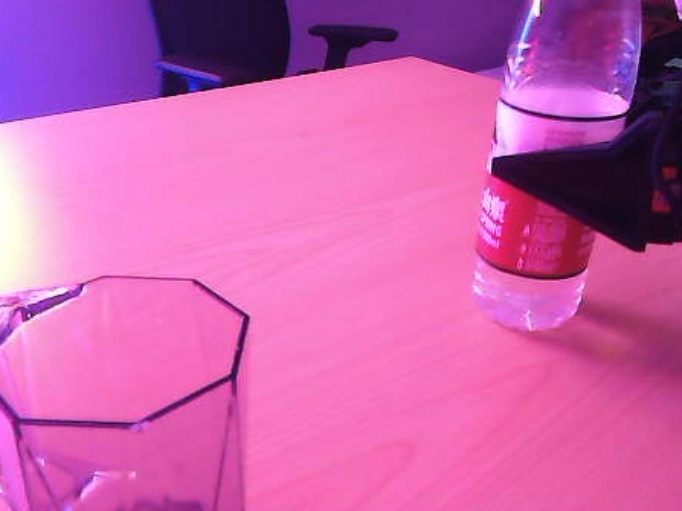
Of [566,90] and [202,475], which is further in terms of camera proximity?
[566,90]

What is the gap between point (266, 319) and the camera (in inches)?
16.13

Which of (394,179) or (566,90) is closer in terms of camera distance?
(566,90)

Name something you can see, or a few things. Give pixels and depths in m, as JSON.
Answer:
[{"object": "mug", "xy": [116, 441], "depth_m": 0.179}]

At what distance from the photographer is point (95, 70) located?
1908mm

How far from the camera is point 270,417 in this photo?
1.097 ft

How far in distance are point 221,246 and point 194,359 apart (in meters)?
0.24

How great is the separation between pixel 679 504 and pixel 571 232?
0.464 ft

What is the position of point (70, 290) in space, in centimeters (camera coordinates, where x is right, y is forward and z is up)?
(-9.3, 23.7, -1.2)

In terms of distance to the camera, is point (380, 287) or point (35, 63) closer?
point (380, 287)

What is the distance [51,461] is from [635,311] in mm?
361

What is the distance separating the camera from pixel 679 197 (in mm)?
329

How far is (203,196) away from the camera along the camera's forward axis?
566 millimetres

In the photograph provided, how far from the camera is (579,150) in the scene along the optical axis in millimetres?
338

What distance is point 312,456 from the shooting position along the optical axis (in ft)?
1.02

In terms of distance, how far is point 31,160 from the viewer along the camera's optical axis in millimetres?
619

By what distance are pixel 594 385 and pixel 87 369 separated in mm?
256

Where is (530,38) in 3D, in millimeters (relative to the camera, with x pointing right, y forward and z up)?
(91, 337, 104)
